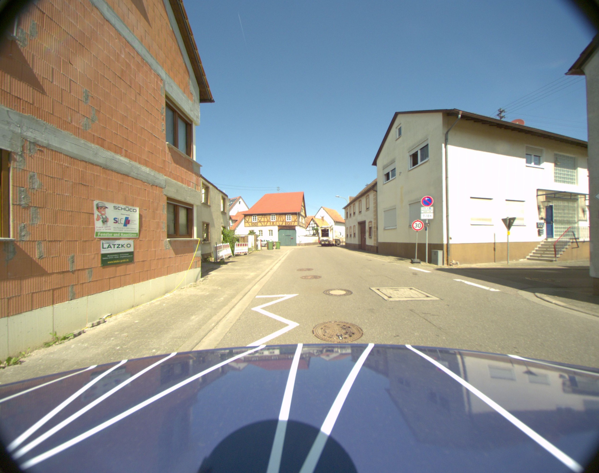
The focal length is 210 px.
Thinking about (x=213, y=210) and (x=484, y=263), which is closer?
(x=484, y=263)

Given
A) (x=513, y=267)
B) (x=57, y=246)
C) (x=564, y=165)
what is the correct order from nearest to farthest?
(x=57, y=246)
(x=513, y=267)
(x=564, y=165)

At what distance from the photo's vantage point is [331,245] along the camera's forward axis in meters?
35.5

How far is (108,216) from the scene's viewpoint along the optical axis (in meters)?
4.21

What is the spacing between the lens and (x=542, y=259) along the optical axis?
41.8 ft

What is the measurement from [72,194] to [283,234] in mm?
37416

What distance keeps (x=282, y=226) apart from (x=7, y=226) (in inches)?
1502

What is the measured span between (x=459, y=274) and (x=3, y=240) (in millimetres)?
12634

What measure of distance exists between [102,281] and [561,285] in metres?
13.2

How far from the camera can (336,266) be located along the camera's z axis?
38.0 feet

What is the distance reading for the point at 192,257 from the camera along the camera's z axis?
7.26 metres

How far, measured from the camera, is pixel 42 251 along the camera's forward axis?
10.4 ft

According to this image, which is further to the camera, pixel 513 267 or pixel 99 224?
pixel 513 267

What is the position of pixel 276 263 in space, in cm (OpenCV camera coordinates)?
(-159, 160, 1381)

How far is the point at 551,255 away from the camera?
41.2ft

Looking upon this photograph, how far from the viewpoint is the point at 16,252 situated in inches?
114

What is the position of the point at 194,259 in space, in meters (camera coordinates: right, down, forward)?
(-3.73, 0.71, 7.42)

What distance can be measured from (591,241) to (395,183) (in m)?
11.0

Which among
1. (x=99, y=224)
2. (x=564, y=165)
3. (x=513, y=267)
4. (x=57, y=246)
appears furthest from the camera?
(x=564, y=165)

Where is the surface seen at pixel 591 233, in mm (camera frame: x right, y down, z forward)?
(7307, -126, 5289)

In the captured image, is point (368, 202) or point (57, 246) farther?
point (368, 202)

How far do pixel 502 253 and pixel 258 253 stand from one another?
1902cm

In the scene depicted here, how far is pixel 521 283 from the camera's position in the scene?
7.50m
